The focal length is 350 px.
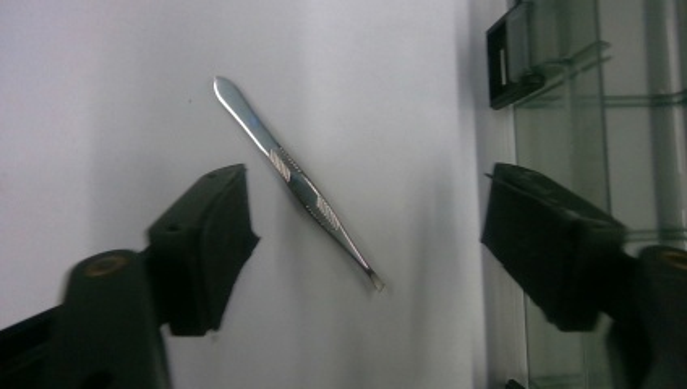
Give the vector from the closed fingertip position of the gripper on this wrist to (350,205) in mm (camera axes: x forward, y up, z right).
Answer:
(6, 3, -6)

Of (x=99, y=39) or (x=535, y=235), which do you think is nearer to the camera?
(x=535, y=235)

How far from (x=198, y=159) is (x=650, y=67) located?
6.39 inches

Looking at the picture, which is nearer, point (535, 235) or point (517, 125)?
point (535, 235)

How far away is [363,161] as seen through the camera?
119 millimetres

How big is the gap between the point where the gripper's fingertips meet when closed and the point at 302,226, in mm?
23

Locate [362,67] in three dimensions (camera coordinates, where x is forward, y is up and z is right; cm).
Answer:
(12.1, 4.3, 0.7)

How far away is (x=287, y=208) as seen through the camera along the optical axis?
117 millimetres

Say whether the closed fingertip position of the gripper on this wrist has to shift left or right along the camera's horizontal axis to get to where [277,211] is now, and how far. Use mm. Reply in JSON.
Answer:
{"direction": "left", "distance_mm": 30}

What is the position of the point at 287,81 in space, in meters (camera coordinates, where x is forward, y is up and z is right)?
(0.119, 0.038, -0.019)

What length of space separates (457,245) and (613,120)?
7.2cm

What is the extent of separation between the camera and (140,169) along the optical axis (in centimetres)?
11.6

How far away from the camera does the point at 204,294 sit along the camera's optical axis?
70 mm

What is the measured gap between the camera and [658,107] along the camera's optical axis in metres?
0.125

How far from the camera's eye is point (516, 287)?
12.1 centimetres

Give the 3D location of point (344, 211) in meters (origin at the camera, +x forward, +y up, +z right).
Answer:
(0.118, -0.006, 0.000)

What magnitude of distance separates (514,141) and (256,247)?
9.5cm

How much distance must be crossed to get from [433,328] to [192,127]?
105 mm

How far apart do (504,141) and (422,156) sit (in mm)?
30

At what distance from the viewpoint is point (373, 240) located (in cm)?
11.8

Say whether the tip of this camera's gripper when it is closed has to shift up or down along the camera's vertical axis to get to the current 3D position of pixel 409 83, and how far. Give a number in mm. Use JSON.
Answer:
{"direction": "up", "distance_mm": 45}

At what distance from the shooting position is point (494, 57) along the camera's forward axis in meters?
0.112

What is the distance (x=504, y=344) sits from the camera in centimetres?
11.9

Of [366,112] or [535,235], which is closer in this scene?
[535,235]

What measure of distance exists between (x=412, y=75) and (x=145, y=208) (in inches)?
3.94
